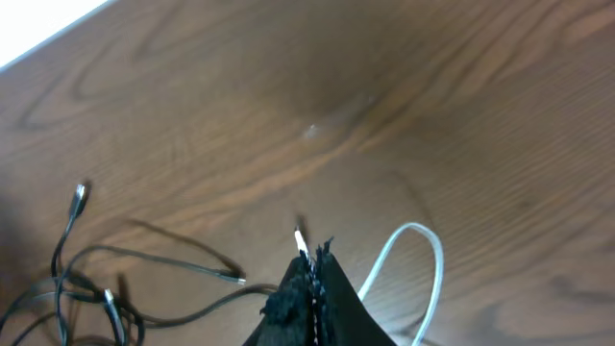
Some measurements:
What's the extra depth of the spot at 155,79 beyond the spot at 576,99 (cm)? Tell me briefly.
Roughly 10.4 cm farther from the camera.
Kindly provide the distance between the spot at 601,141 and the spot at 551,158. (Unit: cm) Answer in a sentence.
That's roughly 4.2 cm.
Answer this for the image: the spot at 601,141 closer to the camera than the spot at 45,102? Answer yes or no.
yes
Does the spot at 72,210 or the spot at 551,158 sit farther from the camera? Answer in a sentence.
The spot at 72,210 sits farther back.
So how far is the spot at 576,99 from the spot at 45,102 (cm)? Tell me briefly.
Looks like 62.0 cm.
